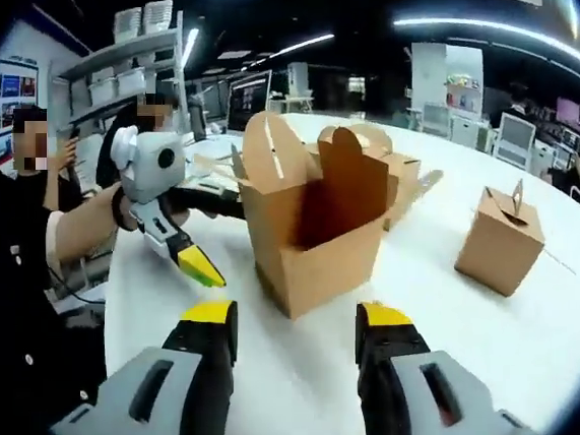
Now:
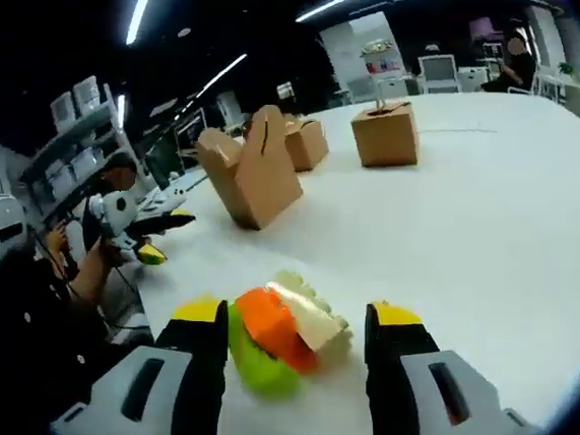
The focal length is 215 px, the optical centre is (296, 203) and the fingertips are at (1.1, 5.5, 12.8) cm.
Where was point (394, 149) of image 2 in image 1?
[502, 271]
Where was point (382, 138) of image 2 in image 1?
[499, 251]
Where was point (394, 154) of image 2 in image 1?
[497, 276]
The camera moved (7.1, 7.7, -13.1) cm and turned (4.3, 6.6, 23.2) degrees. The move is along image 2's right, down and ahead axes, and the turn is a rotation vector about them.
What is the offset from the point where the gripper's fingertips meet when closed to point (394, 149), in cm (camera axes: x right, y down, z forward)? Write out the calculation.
Same point in image 1: (502, 271)
Lens distortion: too large to triangulate
Estimated depth: about 29.7 cm
Right of the camera: about 15.0 cm
Down from the camera: about -8.2 cm
Offset = (right, down, depth) - fingertips = (15.0, -8.2, 29.7) - (1.1, 5.5, 12.8) = (13.9, -13.7, 16.9) cm
Between the fingers? no
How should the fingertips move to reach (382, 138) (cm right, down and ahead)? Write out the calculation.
Same point in image 1: (499, 251)
Lens distortion: too large to triangulate
Estimated depth: about 29.8 cm
Right of the camera: about 13.1 cm
Down from the camera: about -9.8 cm
Offset = (right, down, depth) - fingertips = (13.1, -9.8, 29.8) - (1.1, 5.5, 12.8) = (12.0, -15.3, 17.0) cm
Between the fingers? no
